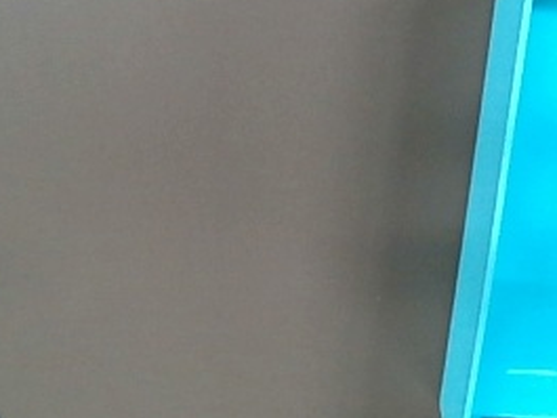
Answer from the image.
is the camera less than 15 inches away from pixel [375, 276]
Reply YES or NO.
NO

What's the depth to pixel [104, 61]?
Roughly 20.3 inches

Compute the depth of pixel [240, 57] in camera coordinates.
Roughly 20.2 inches

Tell me the distance between pixel [104, 61] and pixel [150, 242].
Roughly 4.9 inches

does the camera sit more than 15 inches from pixel [40, 49]
Reply YES or NO.
YES

Along the viewing direction, how far away is pixel [150, 242]?
Roughly 21.7 inches

How far is pixel [541, 395] from me, looking through this camera?
Roughly 22.7 inches

camera to pixel [364, 248] distance pls
Roughly 21.6 inches

